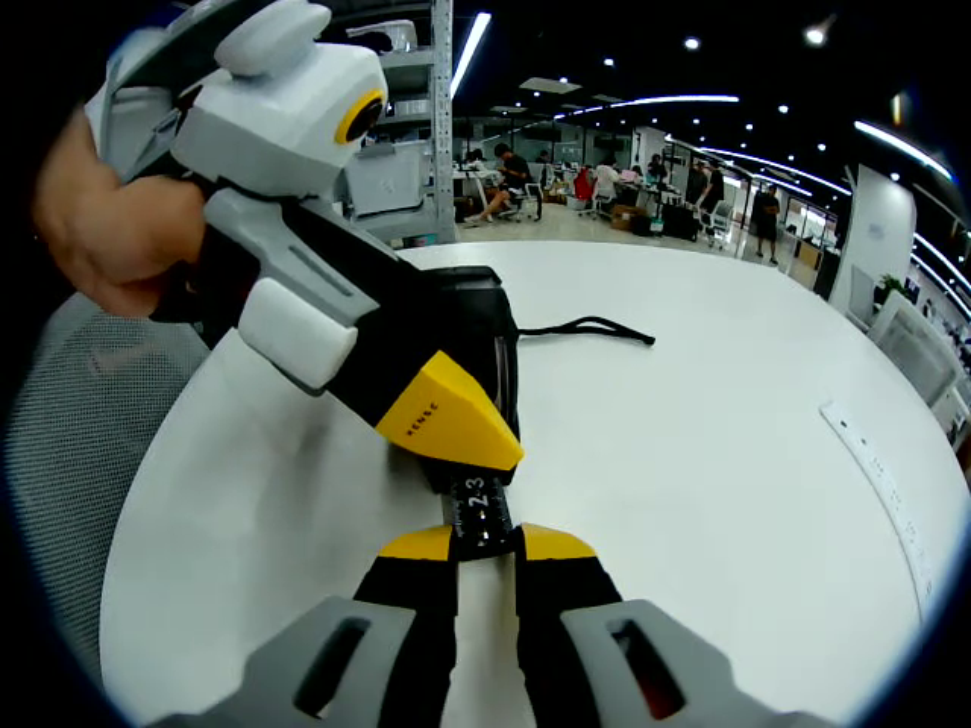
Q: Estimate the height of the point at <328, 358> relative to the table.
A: Its height is 8.3 centimetres.
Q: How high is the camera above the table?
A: It's 13.0 centimetres up.
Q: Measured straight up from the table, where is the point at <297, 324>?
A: It's 9.4 centimetres up.
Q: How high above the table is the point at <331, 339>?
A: Its height is 8.8 centimetres.
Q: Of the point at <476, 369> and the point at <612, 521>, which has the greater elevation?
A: It's the point at <476, 369>.
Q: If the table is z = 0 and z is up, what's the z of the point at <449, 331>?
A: It's 7.4 centimetres up.
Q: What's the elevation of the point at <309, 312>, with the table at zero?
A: Its height is 9.5 centimetres.
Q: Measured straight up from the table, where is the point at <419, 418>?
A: It's 6.0 centimetres up.
